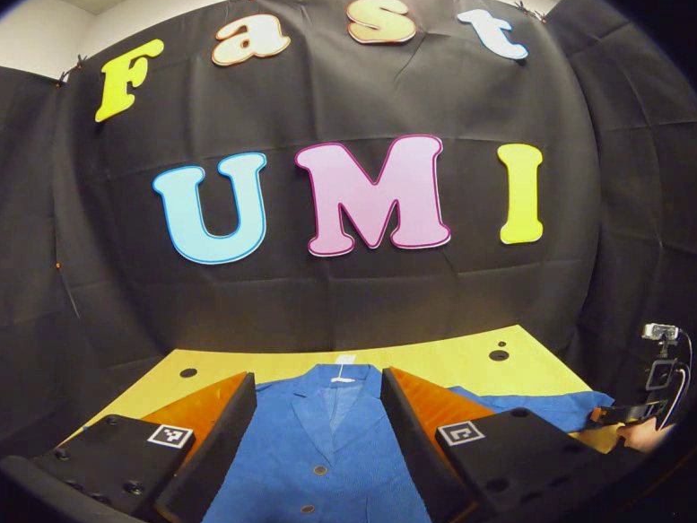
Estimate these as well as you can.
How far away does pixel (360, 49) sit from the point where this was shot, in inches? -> 21.7 inches
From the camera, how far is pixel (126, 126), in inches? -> 24.2 inches
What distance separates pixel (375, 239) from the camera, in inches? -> 27.8 inches
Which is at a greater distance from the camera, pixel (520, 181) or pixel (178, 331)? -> pixel (178, 331)
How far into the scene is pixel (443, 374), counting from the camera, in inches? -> 23.6 inches
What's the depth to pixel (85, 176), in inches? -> 26.0 inches
